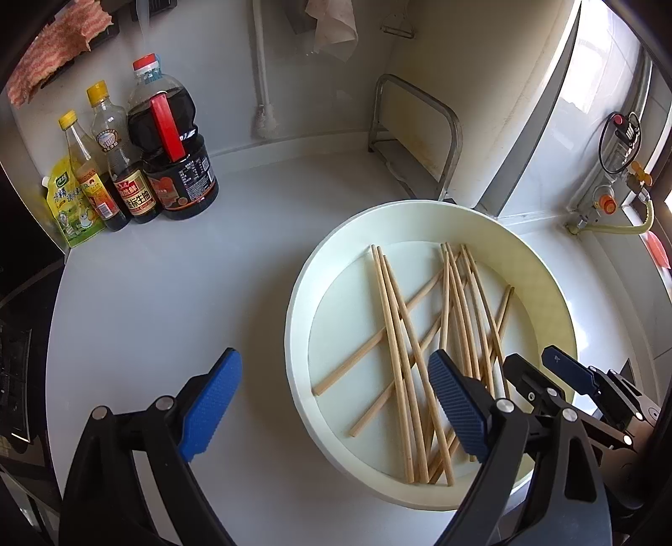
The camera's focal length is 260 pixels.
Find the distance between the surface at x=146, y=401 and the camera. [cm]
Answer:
20.8 cm
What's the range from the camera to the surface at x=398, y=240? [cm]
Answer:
29.2 cm
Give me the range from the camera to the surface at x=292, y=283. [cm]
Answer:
29.4 cm
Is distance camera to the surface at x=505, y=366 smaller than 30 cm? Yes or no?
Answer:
yes
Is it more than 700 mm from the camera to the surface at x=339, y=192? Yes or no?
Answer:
no
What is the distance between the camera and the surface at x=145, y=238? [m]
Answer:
0.328 m
